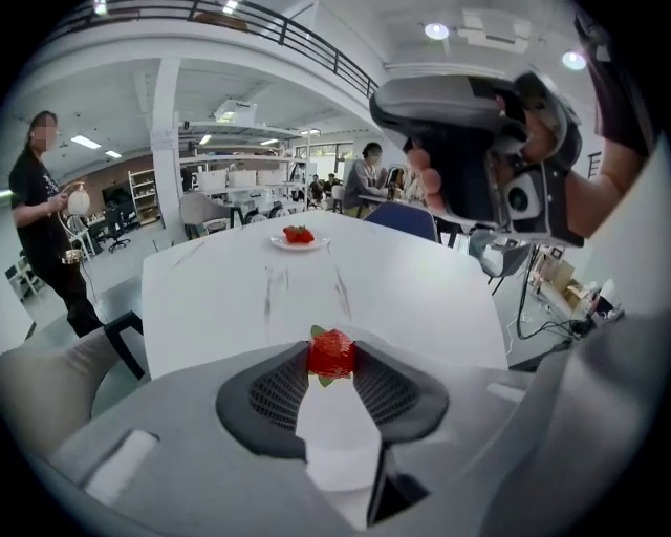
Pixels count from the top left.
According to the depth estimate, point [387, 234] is 509 mm from the camera.
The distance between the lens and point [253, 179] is 1894 mm.
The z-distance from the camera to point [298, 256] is 328 mm.
